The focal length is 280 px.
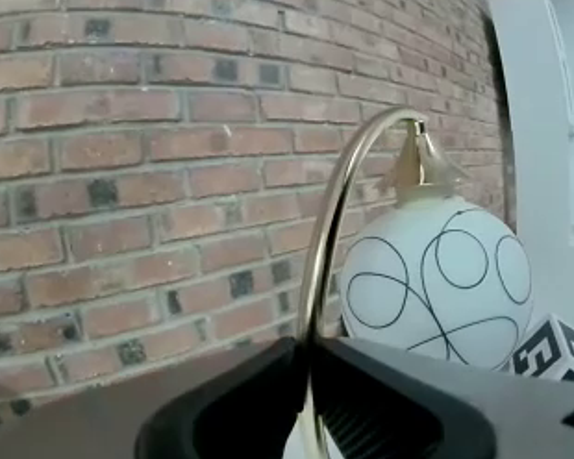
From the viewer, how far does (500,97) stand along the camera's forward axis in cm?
103.4

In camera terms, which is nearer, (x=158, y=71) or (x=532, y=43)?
(x=158, y=71)

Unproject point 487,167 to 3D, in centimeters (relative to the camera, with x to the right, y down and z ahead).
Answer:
(80.8, -24.0, 95.3)

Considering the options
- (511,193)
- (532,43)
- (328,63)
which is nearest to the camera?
(328,63)

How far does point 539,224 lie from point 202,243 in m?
1.328

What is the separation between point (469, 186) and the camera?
34.10 inches

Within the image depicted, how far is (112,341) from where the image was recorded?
0.361 meters

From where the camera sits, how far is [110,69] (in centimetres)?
31.7

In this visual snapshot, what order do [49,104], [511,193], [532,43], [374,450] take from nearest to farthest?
[374,450]
[49,104]
[532,43]
[511,193]

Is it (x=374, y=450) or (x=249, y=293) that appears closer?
(x=374, y=450)

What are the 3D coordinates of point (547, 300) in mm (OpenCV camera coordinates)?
(1166, 349, 967)

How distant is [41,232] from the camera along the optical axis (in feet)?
0.992

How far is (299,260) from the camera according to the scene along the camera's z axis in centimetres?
51.5

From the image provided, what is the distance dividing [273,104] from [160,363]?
0.462 m

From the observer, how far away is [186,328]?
417mm

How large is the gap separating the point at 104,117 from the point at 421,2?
0.934 m

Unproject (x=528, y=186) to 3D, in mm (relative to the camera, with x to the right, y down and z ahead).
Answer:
(1043, -172, 961)

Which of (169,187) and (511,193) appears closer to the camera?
(169,187)

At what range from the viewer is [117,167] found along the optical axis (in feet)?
1.133

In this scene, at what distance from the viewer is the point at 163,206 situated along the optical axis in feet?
1.262

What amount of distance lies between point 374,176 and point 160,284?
0.479 meters

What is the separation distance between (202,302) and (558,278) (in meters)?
1.390

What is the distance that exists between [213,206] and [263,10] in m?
0.365
